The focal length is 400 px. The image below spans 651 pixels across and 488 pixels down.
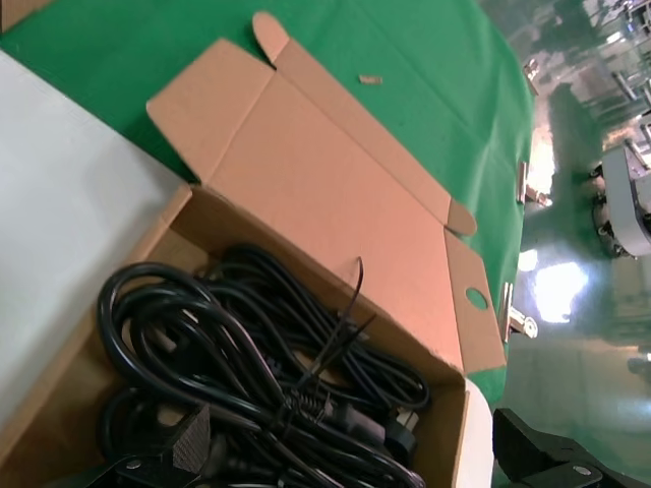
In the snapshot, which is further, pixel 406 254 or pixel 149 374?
pixel 406 254

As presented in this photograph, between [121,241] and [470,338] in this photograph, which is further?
[470,338]

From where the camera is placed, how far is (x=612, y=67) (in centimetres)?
447.5

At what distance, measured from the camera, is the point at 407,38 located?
1.595 feet

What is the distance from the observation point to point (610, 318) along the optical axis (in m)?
2.873

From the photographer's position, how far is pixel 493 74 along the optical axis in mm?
610

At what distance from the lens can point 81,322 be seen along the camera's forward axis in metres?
0.160

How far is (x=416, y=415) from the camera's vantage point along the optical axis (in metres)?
0.302

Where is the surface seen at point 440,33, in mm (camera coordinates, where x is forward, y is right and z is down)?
(543, 155, -293)

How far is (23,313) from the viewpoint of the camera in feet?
0.630

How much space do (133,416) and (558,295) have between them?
9.075 ft

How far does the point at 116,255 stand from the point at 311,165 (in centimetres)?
14.6

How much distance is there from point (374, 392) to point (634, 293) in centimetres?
387.2

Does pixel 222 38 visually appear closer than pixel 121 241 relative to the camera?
No

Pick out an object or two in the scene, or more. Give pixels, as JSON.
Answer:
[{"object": "cables", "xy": [264, 365]}]

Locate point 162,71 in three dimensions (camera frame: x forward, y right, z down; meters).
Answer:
(0.273, -0.114, -0.121)

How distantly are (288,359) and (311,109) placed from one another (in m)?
0.213

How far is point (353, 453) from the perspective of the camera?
210 mm
